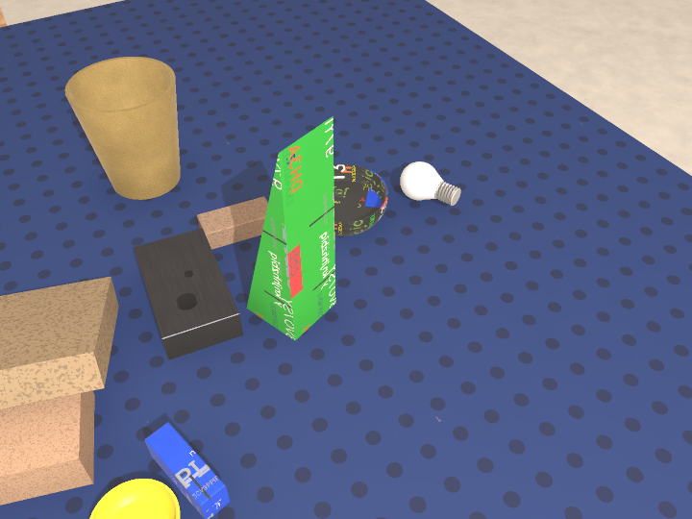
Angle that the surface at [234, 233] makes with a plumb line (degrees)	0
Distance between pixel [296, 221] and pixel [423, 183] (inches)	7.5
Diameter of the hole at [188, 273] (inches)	0.3
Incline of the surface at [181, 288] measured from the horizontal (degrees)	1
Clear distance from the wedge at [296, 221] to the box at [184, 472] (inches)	4.2
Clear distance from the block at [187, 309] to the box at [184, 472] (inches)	2.5
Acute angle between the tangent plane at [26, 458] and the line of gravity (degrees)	90
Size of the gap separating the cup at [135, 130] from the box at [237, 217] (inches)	2.4
